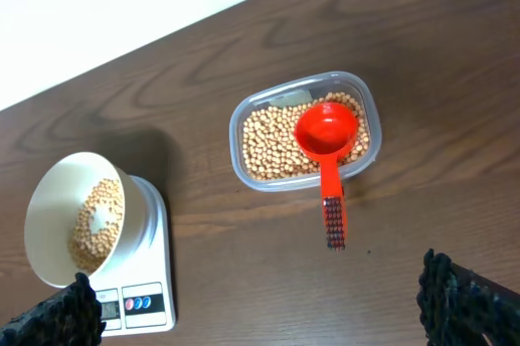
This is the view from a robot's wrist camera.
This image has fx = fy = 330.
1. Along the line the hand is pointing, how far ahead of the fingertips does the bowl at (68, 181) lie? Report lengths in centimetres. Use a full sentence.
In the gripper's forward direction, the gap from the tips to the bowl at (68, 181) measures 34.0 cm.
2. Along the line the hand is pointing, how far ahead of the fingertips does the scale at (134, 292) lie? Report lengths in centimetres. Use a full sentence.
In the gripper's forward direction, the gap from the tips to the scale at (134, 292) measures 26.5 cm.
3. Along the line the hand is pointing, how far ahead of the fingertips does the scoop at (326, 129) lie? Report lengths in centimetres. Use a full sentence.
In the gripper's forward direction, the gap from the tips to the scoop at (326, 129) measures 27.3 cm.
